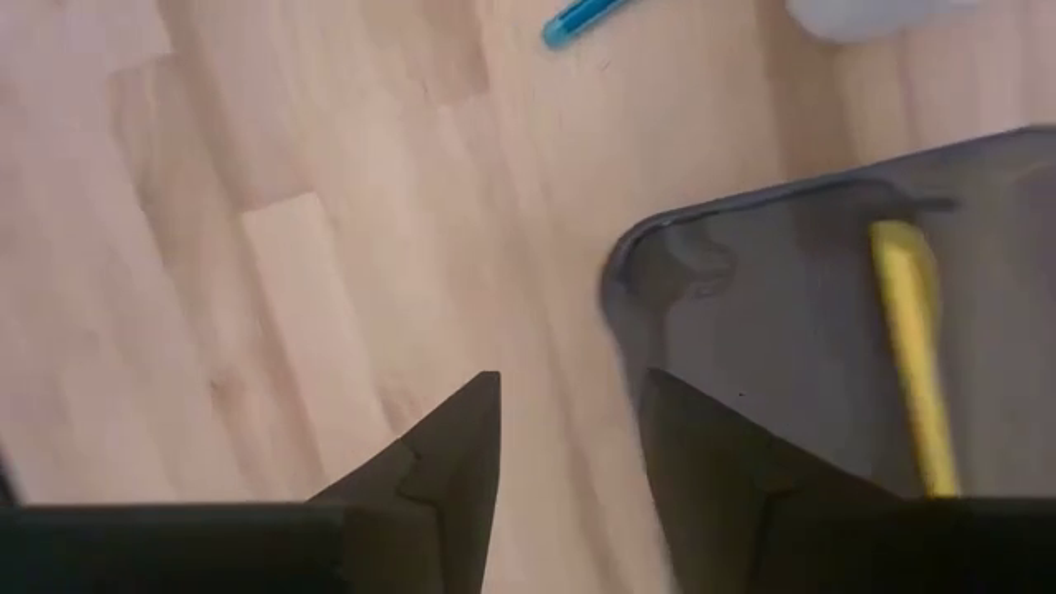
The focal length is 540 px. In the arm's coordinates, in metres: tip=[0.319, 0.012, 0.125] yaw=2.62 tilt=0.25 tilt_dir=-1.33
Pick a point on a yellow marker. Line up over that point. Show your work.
Yellow marker: pixel (903, 258)
Spot straight below the gripper: (598, 287)
Offset right in the picture: about 0.120 m
Offset up in the picture: about 0.017 m
Picture right, in the arm's axes = (cos(yaw), sin(yaw)) = (cos(2.62), sin(2.62)) = (-0.867, 0.498)
Picture up, in the arm's axes = (-sin(yaw), cos(yaw)) = (-0.498, -0.867)
Move = offset right * picture right + offset up * picture up = 0.120 * (-0.867, 0.498) + 0.017 * (-0.498, -0.867) = (-0.113, 0.045) m
New position = tip + move = (0.319, 0.012) + (-0.113, 0.045) = (0.206, 0.057) m
Distance to move = sqrt((-0.113)^2 + 0.045^2) = 0.122 m
Lined up to begin with (within 0.02 m)? 0.122 >= 0.02, so no
